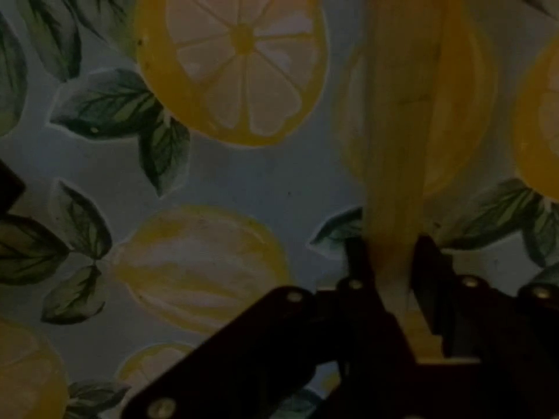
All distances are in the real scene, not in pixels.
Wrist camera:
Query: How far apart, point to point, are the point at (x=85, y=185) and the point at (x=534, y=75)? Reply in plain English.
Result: The real-world distance between the point at (x=85, y=185) and the point at (x=534, y=75) is approximately 193 millimeters.
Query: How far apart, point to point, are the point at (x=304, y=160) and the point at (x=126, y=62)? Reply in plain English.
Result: The real-world distance between the point at (x=304, y=160) and the point at (x=126, y=62) is approximately 81 millimeters.
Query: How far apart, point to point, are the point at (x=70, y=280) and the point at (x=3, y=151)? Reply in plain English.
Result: The real-world distance between the point at (x=70, y=280) and the point at (x=3, y=151) is approximately 65 millimeters.
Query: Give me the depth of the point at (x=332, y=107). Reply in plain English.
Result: Judging by eye, the point at (x=332, y=107) is 172 millimeters from the camera.
